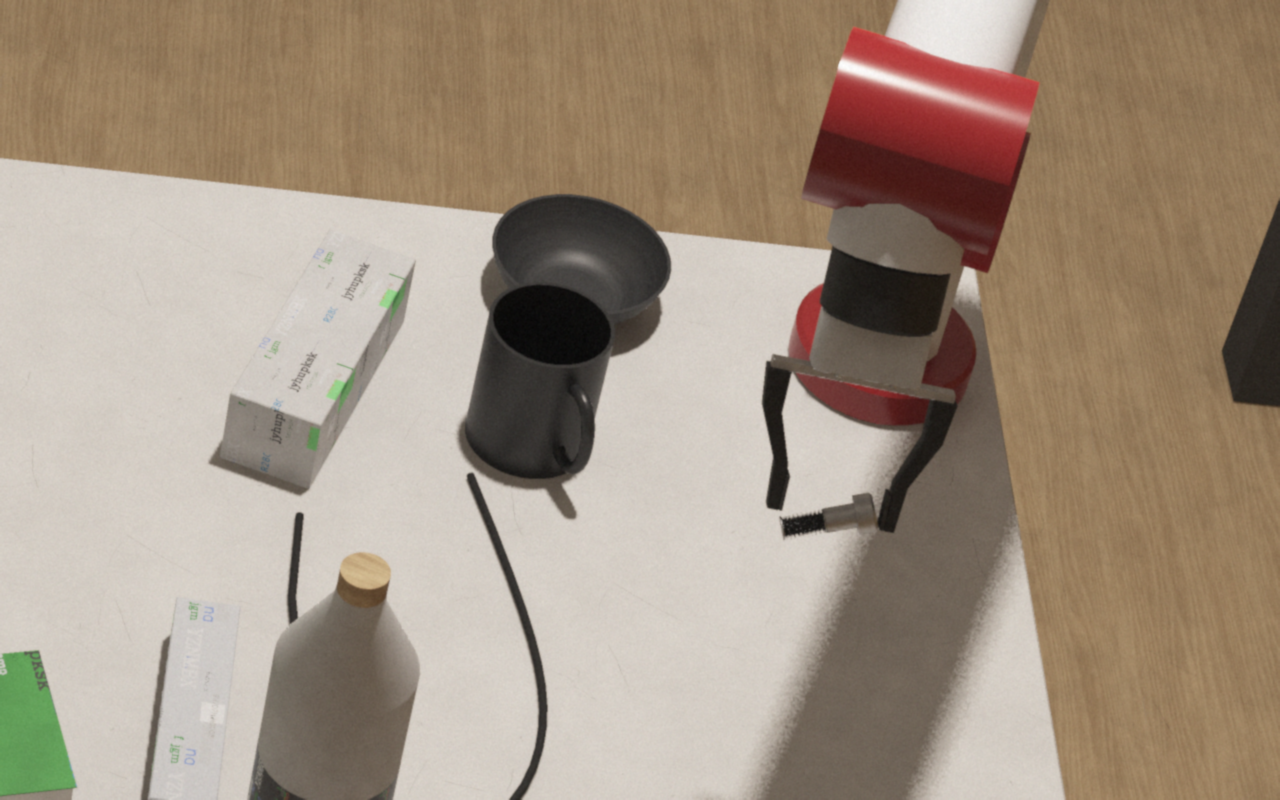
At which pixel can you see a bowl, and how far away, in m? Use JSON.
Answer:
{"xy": [583, 251], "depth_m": 3.072}

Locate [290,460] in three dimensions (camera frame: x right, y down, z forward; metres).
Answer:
(-0.245, 0.042, 2.826)

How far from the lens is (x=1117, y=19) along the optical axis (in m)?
4.767

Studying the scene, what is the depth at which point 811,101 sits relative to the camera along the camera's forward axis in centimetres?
453.7

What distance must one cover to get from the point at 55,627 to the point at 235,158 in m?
1.631

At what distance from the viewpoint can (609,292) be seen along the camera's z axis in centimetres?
305.1

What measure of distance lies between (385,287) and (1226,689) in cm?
134.1

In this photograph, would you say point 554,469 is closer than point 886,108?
No

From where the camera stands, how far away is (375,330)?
9.453ft

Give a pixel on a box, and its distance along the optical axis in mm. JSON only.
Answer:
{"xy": [317, 359], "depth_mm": 2846}

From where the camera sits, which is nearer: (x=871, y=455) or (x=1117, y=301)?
(x=871, y=455)

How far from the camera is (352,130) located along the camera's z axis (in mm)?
4346

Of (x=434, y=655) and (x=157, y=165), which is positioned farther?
(x=157, y=165)

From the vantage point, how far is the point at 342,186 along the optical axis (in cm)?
427.3

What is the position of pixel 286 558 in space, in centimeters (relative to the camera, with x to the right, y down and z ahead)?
(-24.4, 10.9, 278.5)

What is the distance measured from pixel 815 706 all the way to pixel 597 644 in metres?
0.156

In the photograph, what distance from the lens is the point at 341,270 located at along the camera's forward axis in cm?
292.1

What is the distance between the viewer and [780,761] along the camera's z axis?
8.957ft

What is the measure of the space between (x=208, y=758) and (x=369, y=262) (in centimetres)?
48.6
